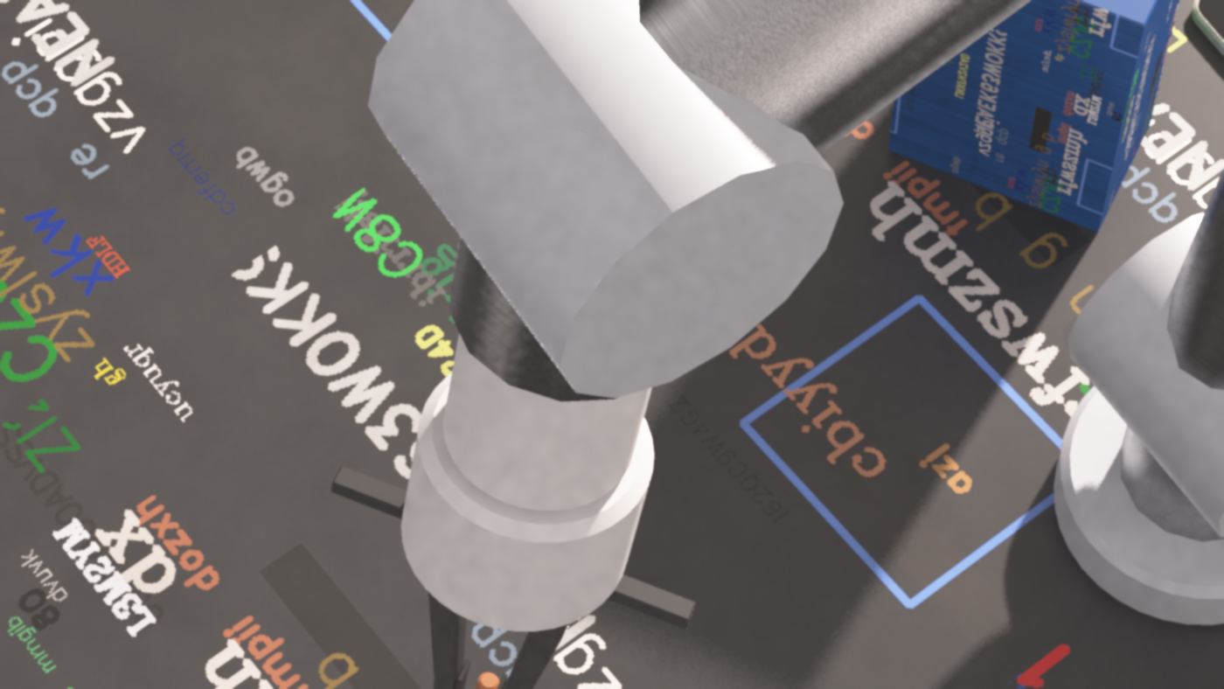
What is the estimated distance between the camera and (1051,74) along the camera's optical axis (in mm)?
1439

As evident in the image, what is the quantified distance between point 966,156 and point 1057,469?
170mm

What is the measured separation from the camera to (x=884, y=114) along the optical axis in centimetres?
156.2

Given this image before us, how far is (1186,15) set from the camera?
158.8 centimetres

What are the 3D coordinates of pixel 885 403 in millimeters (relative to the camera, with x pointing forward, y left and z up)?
(1484, -127, -27)

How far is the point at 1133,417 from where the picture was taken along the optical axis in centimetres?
133.9

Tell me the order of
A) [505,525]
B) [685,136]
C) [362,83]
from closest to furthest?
[685,136], [505,525], [362,83]

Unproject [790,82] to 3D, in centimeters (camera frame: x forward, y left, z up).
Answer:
(88.4, -4.9, 7.2)

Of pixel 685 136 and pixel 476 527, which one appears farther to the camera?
pixel 476 527

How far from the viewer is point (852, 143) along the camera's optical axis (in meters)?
1.554

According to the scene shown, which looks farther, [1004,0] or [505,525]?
[505,525]

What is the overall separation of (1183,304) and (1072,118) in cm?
18.6

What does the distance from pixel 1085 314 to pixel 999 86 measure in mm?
163

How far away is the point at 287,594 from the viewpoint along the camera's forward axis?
144.1 cm

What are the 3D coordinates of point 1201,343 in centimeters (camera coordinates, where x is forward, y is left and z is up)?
(129.1, -23.8, 0.1)

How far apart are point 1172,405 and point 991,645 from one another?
0.165m

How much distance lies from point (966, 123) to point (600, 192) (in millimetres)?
664

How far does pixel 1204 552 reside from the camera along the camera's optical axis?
1.405m

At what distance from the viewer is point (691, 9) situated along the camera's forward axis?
88.4 centimetres

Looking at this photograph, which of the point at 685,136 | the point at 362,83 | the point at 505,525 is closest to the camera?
the point at 685,136

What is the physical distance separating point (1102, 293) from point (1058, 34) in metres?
0.139

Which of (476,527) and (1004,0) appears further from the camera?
(476,527)

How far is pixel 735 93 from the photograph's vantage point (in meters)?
0.881
